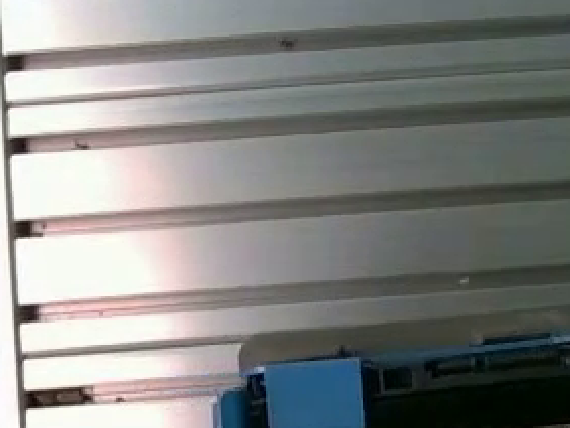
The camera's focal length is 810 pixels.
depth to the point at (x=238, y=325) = 38.2 cm
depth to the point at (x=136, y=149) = 40.3 cm
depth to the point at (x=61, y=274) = 39.5 cm
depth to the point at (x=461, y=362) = 21.7 cm
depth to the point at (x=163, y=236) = 39.4 cm
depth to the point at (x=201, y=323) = 38.4 cm
